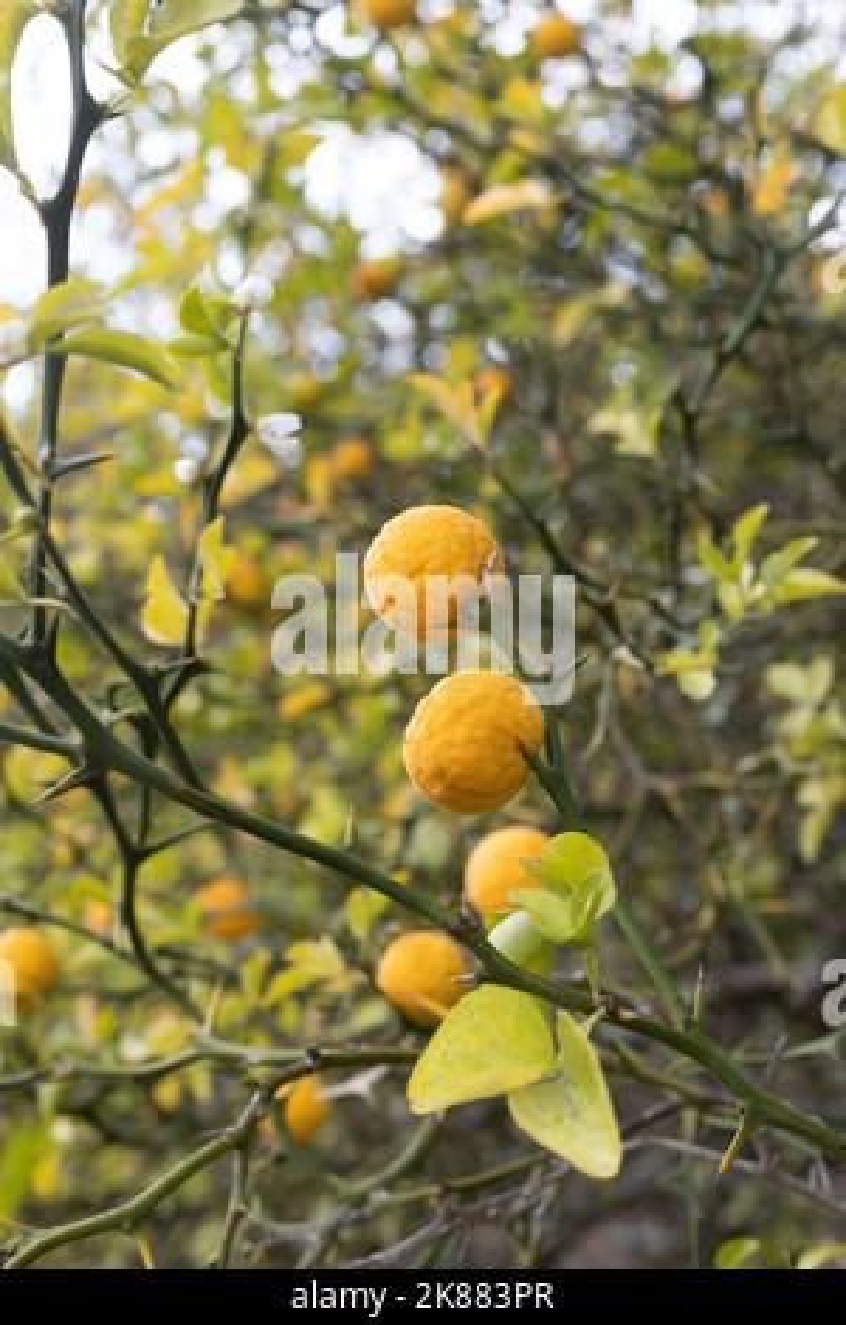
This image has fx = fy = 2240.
### Check whether the ripe orange fruit @ x=472, y=740 measures more than 3 inches from side to side. Yes or no?
no

### Could you tell me the width of the green leaf @ x=573, y=1109?
1.0 inches

### I'm wondering how far the ripe orange fruit @ x=472, y=740 is from the green leaf @ x=573, y=1109.
4.3 inches

### What's the depth to the green leaf @ x=573, y=1109?
23.7 inches

### How long is the green leaf @ x=573, y=1109 physically?
1.8 inches

